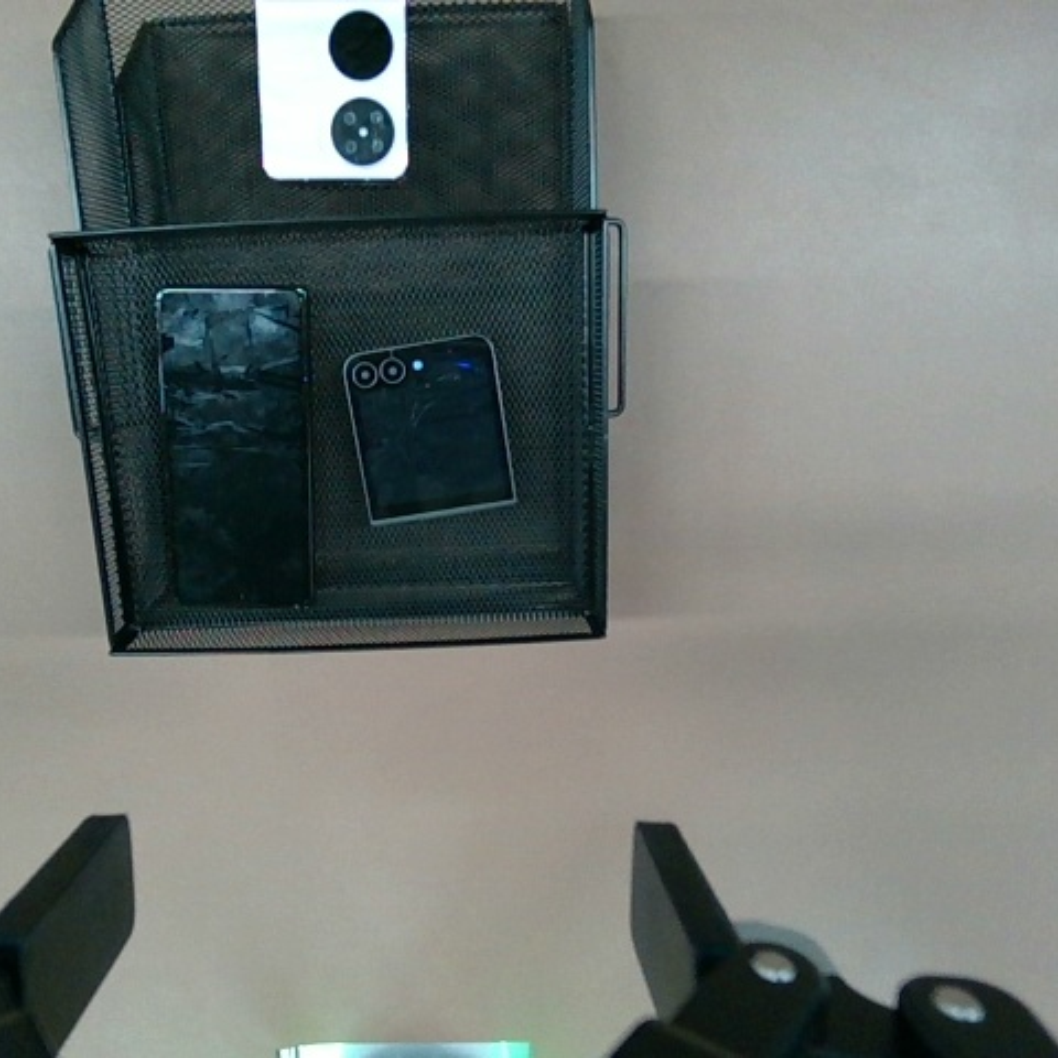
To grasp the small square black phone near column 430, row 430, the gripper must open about 3in.
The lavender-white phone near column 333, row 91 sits 16in from the camera.
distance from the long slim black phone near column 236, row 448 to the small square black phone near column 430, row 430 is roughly 4in
